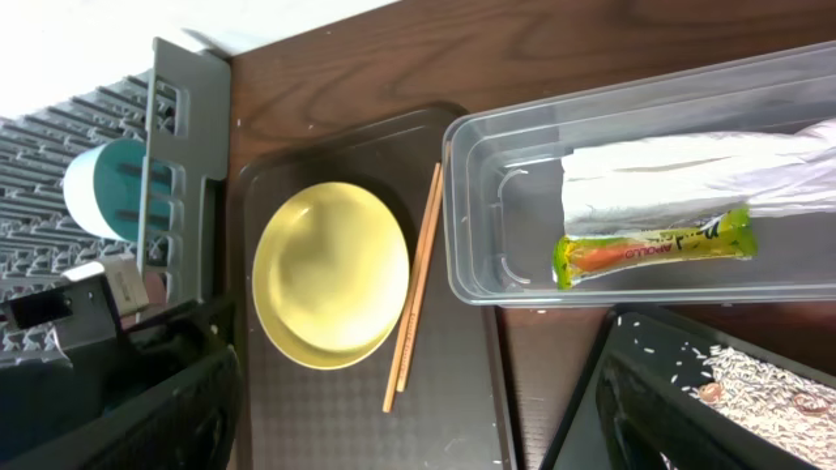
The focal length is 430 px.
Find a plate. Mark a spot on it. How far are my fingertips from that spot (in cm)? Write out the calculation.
Where the fingertips would meet: pixel (413, 388), depth ≈ 9.5 cm
Plate: pixel (332, 256), depth ≈ 44.4 cm
Forward = object depth − fingertip depth = 44.4 − 9.5 = 34.9 cm
Right of the fingertips ≈ -8.5 cm
Down from the fingertips ≈ -1.0 cm
Straight-line distance = √(forward² + right² + down²) = √(34.9² + (-8.5)² + (-1.0)²) = 35.9 cm
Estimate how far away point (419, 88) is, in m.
0.436
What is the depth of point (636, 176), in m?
0.319
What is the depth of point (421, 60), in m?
0.440
